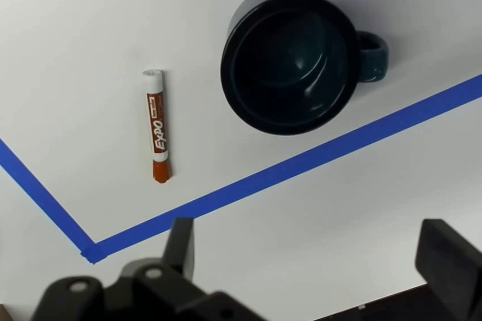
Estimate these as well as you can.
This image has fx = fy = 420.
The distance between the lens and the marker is 0.413 m.
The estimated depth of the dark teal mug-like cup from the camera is 0.378 m.
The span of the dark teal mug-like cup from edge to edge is 0.101 m.
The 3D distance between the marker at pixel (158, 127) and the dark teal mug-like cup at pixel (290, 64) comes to 0.140 m.
